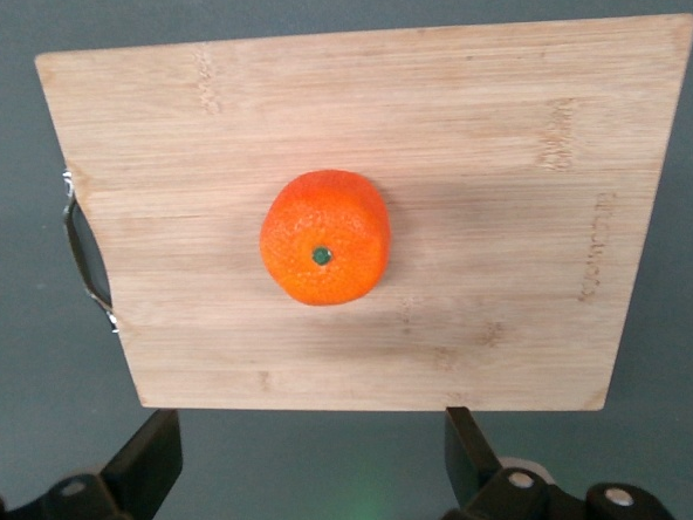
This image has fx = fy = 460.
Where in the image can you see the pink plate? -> The camera can't see the pink plate from here.
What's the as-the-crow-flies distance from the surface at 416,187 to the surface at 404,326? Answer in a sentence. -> In the real scene, the surface at 416,187 and the surface at 404,326 are separated by 9.0 cm, point to point.
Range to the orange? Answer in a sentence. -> The camera is separated from the orange by 21.1 cm.
